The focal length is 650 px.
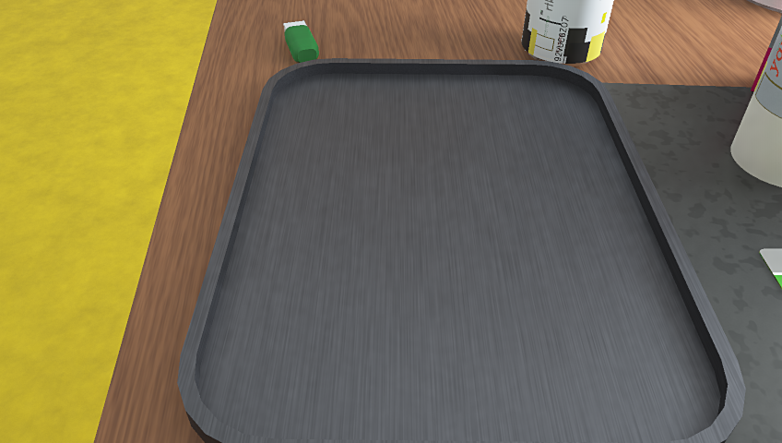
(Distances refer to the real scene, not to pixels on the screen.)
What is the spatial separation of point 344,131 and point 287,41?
129 mm

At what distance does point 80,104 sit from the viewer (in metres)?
1.579

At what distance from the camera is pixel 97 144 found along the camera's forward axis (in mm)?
1453

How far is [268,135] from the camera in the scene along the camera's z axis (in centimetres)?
40.9

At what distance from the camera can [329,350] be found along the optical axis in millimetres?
283

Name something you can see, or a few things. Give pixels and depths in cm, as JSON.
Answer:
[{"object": "tray", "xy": [450, 269], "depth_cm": 32.1}]

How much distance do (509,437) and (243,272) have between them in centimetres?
14.7

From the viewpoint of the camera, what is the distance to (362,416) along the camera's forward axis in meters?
0.259

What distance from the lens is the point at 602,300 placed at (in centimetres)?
30.6

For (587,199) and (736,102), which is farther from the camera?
(736,102)

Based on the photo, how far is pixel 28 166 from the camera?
4.558 ft

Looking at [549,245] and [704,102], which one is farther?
[704,102]

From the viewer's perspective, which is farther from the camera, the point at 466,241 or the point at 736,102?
the point at 736,102

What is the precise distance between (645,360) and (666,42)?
333 millimetres

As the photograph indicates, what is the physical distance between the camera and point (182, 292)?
12.43 inches

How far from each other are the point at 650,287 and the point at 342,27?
0.340m

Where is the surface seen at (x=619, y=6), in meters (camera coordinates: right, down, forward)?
(0.201, -0.189, 0.573)

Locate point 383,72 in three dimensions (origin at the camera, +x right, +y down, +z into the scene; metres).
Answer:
(-0.006, -0.107, 0.468)
